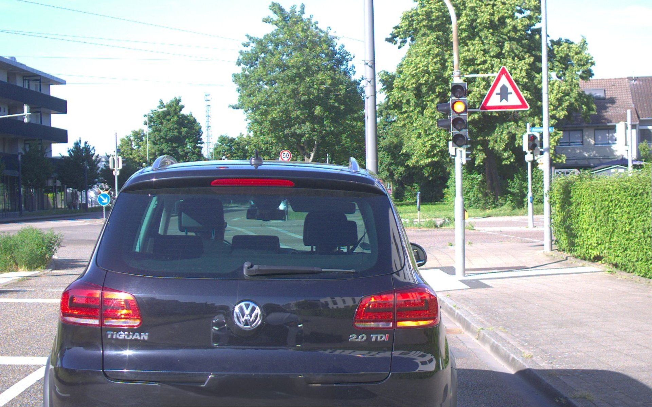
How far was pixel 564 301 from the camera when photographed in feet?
48.2

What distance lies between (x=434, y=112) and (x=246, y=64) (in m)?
20.8

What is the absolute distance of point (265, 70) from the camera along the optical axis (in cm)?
6810

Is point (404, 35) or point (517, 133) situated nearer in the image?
point (517, 133)

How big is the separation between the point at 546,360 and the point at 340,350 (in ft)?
18.0

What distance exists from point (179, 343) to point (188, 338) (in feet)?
0.12

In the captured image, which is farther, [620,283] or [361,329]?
[620,283]

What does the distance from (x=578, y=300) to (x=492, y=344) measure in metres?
3.42

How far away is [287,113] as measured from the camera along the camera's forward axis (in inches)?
2640

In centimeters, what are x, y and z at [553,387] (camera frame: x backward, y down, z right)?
(-860, 138, 169)

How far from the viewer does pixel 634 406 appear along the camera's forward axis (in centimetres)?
771

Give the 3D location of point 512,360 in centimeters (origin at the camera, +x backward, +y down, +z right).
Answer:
(-1042, 143, 169)

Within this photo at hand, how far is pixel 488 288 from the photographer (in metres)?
17.4

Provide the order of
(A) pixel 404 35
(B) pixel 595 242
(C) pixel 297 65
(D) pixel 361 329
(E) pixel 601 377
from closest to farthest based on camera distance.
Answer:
(D) pixel 361 329 < (E) pixel 601 377 < (B) pixel 595 242 < (A) pixel 404 35 < (C) pixel 297 65

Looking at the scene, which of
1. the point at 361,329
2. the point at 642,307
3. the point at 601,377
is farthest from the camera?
the point at 642,307

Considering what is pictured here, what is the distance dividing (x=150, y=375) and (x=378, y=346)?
0.93 meters

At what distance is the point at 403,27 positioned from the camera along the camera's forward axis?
2078 inches

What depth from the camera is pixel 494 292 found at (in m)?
16.5

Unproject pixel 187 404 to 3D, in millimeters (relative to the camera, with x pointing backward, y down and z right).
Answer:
(-4327, 760, -507)

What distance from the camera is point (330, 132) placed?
69.2m

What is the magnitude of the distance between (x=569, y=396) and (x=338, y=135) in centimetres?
6190

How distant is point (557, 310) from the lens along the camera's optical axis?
13592 millimetres

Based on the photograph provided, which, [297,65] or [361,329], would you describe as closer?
[361,329]
